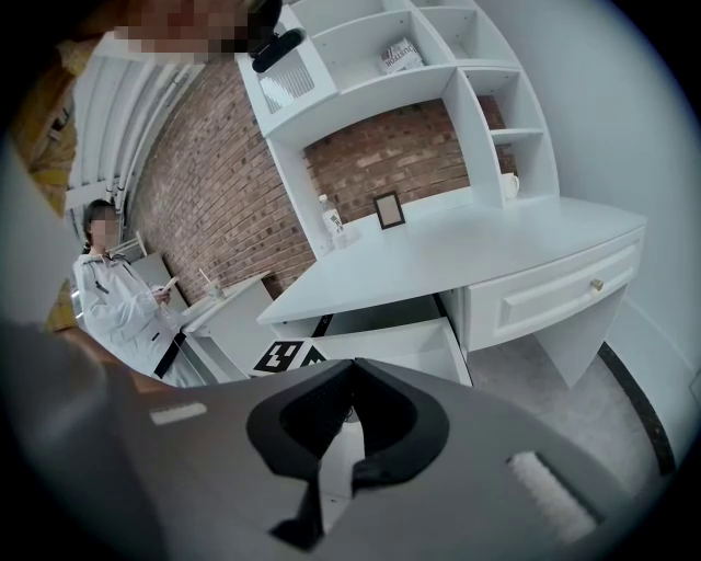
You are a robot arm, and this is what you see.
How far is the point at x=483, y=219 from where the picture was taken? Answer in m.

Approximately 0.381m.

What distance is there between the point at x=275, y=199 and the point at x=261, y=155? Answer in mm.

Approximately 283mm.

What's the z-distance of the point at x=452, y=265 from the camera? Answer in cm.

Approximately 24.1cm.

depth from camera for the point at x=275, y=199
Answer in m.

Approximately 0.853m.

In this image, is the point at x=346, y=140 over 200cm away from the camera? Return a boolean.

False

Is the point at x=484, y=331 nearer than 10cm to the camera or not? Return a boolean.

False

